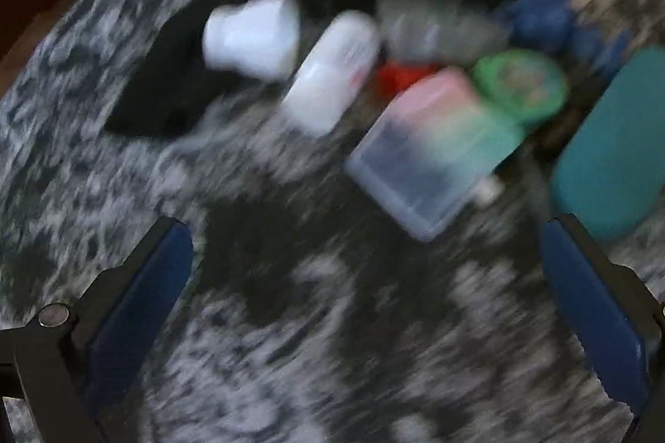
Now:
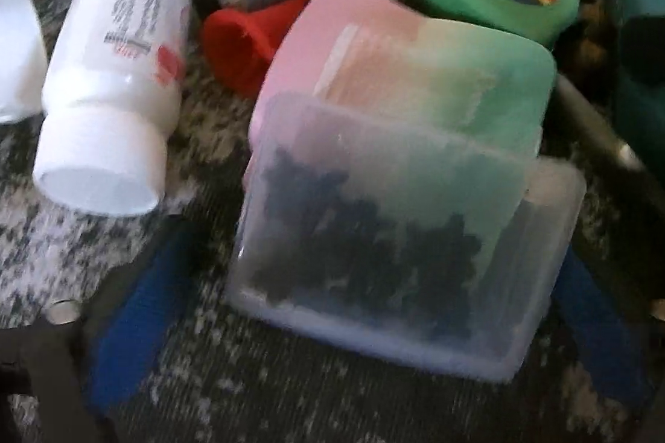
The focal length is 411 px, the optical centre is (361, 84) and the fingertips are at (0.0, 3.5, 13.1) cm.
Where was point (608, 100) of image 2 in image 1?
[547, 163]
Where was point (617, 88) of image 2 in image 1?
[555, 160]
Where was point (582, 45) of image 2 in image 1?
[552, 133]
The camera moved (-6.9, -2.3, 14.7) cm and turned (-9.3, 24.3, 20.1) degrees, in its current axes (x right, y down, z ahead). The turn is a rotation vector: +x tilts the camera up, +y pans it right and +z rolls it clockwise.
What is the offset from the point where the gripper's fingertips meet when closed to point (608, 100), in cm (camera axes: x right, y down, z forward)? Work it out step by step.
In image 1: (547, 163)
Lens distortion: noticeable, but triangulation still works here
With the camera's turn undone = (547, 163) rotated by (9.3, -24.3, -20.1) degrees = (366, 59)
Parallax in x = 366 − 608 = -242 px
Pixels from centre = 366 − 361 = 5 px
Depth = (focal length × move right − pixels from centre × move ahead) ÷ parallax = (411 × (-6.9) − 5 × 14.7) ÷ (-242) = (-2835.9 − 73.5) ÷ (-242) = -2909.4 ÷ (-242) = 12.0 cm
Right of the camera ≈ 8.3 cm
Down from the camera ≈ 0.6 cm
From the fingertips = (right, down, depth) − fingertips = (8.3, 0.6, 12.0) − (0.0, 3.5, 13.1) = (8.3, -2.9, -1.1) cm
Would closing now pinch that exact spot? no
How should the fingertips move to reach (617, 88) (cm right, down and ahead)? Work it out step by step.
In image 1: (555, 160)
Lens distortion: noticeable, but triangulation still works here
With the camera's turn undone = (555, 160) rotated by (9.3, -24.3, -20.1) degrees = (372, 54)
Parallax in x = 372 − 617 = -245 px
Pixels from centre = 372 − 361 = 11 px
Depth = (focal length × move right − pixels from centre × move ahead) ÷ parallax = (411 × (-6.9) − 11 × 14.7) ÷ (-245) = (-2835.9 − 161.7) ÷ (-245) = -2997.6 ÷ (-245) = 12.2 cm
Right of the camera ≈ 8.8 cm
Down from the camera ≈ 0.2 cm
From the fingertips = (right, down, depth) − fingertips = (8.8, 0.2, 12.2) − (0.0, 3.5, 13.1) = (8.8, -3.3, -0.9) cm
Would closing now pinch that exact spot? no
